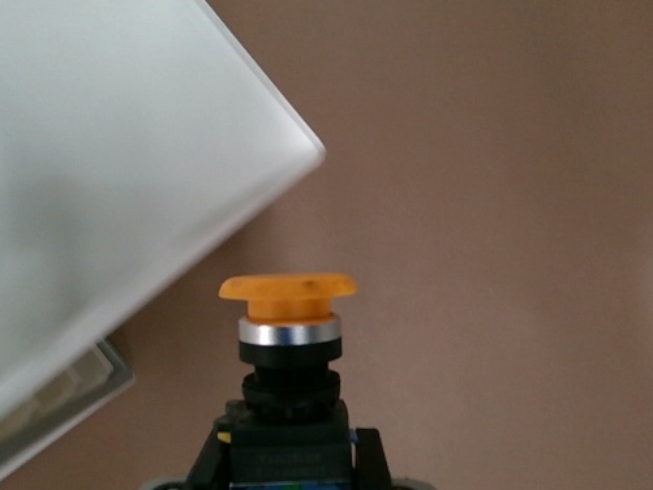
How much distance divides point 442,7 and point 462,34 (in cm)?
3.1

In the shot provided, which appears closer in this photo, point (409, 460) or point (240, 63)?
point (240, 63)

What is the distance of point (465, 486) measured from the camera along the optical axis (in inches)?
17.76

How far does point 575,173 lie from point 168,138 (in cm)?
37.9

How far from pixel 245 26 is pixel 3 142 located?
0.274 metres

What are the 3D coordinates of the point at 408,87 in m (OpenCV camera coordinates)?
(0.076, -0.144, 0.471)

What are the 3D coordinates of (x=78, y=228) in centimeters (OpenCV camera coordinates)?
(-12.5, -0.8, 25.7)

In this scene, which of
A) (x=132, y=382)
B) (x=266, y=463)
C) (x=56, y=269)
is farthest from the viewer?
(x=132, y=382)

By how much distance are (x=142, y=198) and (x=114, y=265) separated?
37 mm

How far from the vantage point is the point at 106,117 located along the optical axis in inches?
10.23

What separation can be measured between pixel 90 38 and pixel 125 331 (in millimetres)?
268

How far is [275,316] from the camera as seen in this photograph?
0.484 ft

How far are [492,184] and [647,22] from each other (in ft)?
0.714

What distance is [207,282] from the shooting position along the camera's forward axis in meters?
0.454

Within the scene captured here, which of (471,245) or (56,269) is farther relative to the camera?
(471,245)

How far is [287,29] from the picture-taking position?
47.1cm

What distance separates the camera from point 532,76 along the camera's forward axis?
1.564 ft

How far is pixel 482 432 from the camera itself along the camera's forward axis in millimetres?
455

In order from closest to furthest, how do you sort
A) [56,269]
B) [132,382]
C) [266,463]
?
[266,463] → [56,269] → [132,382]

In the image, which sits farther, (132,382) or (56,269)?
(132,382)

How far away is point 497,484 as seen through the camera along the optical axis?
0.452 metres

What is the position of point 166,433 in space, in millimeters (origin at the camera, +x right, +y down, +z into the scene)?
(-144, 169, 444)

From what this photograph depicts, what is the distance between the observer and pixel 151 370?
1.467 feet
